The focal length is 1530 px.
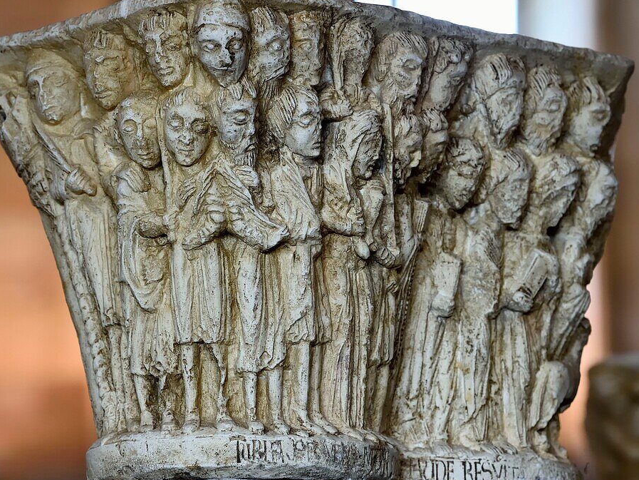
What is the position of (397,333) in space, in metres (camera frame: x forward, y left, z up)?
(3.72, -0.19, -0.23)

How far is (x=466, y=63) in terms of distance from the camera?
380cm

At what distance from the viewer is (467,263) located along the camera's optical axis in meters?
3.87

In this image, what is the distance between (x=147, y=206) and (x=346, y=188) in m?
0.47

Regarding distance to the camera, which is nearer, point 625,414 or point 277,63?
point 277,63

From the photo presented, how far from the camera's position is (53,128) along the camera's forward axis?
12.4 ft

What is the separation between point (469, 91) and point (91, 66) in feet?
3.12

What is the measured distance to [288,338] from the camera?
11.4ft

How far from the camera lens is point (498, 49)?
12.7 ft

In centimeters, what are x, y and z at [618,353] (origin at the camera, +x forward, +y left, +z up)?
(605, -119, -45)

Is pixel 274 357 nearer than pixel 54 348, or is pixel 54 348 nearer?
pixel 274 357

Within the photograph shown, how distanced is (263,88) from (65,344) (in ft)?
9.06

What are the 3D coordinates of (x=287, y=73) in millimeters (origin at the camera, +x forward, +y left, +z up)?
(3511, 74, 384)

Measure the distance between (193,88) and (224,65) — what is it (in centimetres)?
12

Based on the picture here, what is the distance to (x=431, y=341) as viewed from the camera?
12.6ft

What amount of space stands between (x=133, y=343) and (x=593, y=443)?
9.12 feet

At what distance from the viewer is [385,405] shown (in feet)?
12.1

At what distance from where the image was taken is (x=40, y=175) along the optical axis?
12.5 ft

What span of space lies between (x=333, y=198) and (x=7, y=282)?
2767mm

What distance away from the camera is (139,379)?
356cm

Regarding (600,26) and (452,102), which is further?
(600,26)
